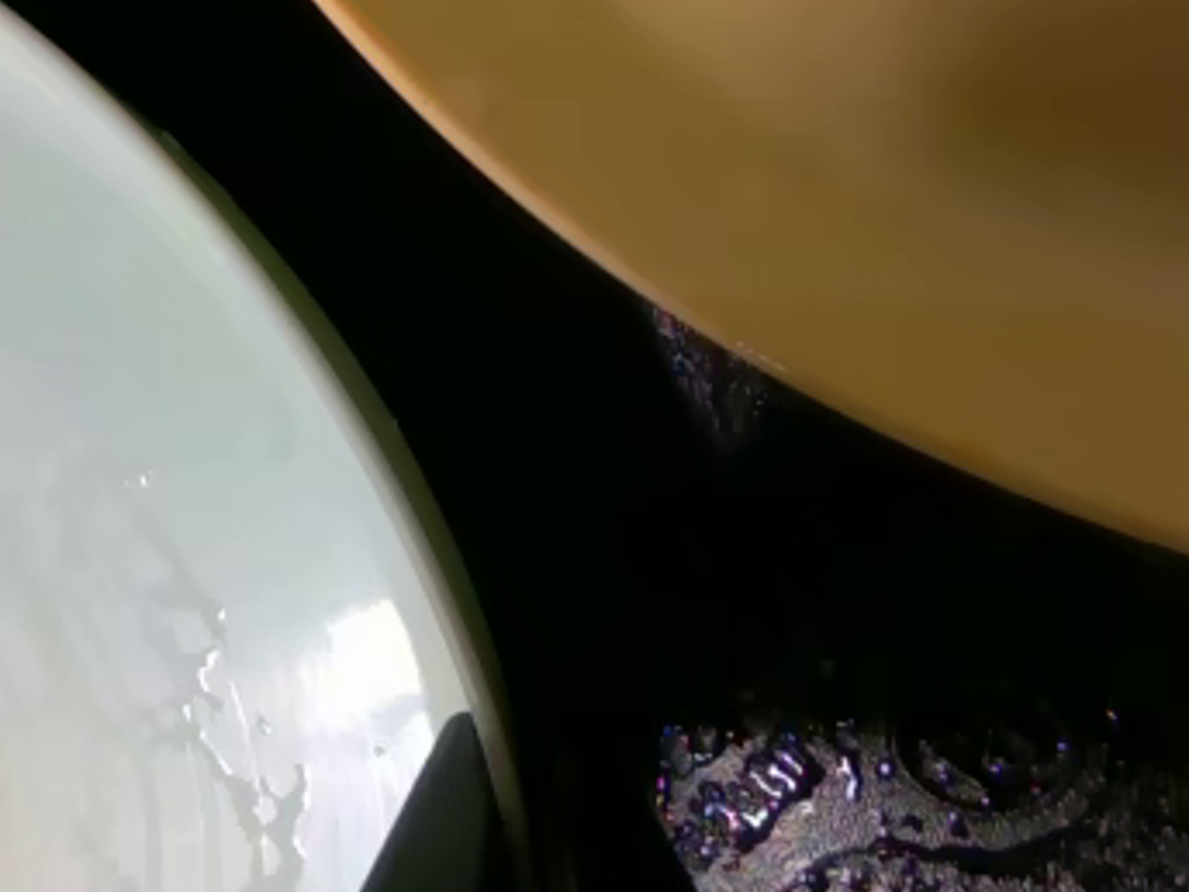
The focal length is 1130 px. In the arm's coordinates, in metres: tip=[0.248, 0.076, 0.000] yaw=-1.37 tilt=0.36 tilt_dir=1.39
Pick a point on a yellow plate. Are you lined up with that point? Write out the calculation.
Yellow plate: pixel (1145, 216)
Spot straight below the gripper: (516, 754)
Gap right in the image ≈ 0.043 m
Gap up in the image ≈ 0.049 m
Image right, in the arm's axes = (cos(yaw), sin(yaw)) = (cos(-1.37), sin(-1.37)) = (0.199, -0.980)
Image up, in the arm's axes = (-sin(yaw), cos(yaw)) = (0.980, 0.199)
Move = gap right × image right + gap up × image up = 0.043 × (0.199, -0.980) + 0.049 × (0.980, 0.199) = (0.057, -0.032) m
Target = tip + move = (0.248, 0.076) + (0.057, -0.032) = (0.305, 0.044) m
Distance to move = √(0.057² + (-0.032)²) = 0.065 m
Lined up (within 0.02 m)? 0.065 ≥ 0.02, so no
